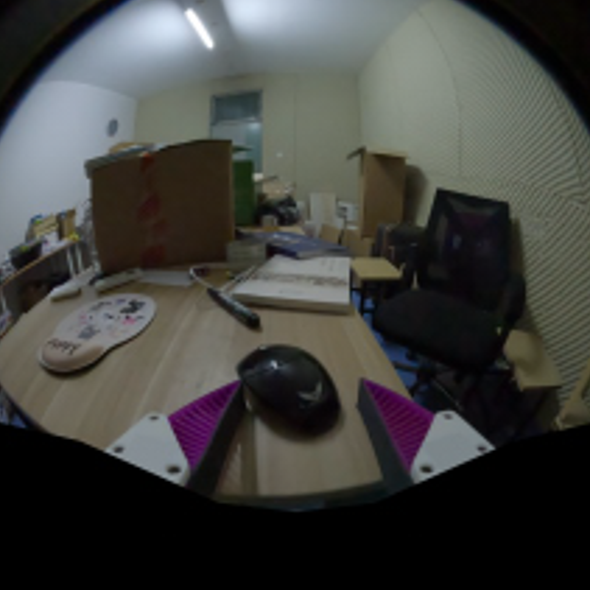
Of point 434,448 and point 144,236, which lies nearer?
point 434,448

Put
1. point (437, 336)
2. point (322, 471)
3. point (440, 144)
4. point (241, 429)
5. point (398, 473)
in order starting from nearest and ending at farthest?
point (398, 473)
point (322, 471)
point (241, 429)
point (437, 336)
point (440, 144)

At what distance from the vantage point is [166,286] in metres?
0.451

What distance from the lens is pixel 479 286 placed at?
91.9 centimetres

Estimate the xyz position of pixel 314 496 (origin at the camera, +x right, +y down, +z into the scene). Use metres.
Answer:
(0.013, 0.134, 0.119)

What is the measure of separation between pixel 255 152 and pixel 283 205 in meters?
2.837

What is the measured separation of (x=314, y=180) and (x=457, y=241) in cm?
298.5

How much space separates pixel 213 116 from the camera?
3063 millimetres

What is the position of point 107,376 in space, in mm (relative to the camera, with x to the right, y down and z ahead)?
(-213, 94, 203)

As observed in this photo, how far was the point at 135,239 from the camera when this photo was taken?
533 millimetres

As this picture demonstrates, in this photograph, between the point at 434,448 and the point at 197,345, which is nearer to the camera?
the point at 434,448

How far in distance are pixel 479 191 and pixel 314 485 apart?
166.3 centimetres

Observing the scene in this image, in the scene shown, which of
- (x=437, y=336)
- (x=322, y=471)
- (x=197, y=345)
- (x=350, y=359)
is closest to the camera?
(x=322, y=471)

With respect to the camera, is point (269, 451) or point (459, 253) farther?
point (459, 253)

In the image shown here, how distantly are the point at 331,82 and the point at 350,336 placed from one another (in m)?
4.391

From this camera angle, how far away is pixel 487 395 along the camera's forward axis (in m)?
0.835

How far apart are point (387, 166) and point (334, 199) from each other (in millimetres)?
1547

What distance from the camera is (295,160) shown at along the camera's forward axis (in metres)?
3.412

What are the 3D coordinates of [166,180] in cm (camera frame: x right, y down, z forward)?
(-31.8, -28.1, 49.4)

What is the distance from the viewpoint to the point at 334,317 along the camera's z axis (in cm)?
33.7

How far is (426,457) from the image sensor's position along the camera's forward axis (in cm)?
6.4

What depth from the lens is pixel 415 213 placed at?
6.467 feet

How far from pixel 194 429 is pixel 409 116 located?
2.661 meters
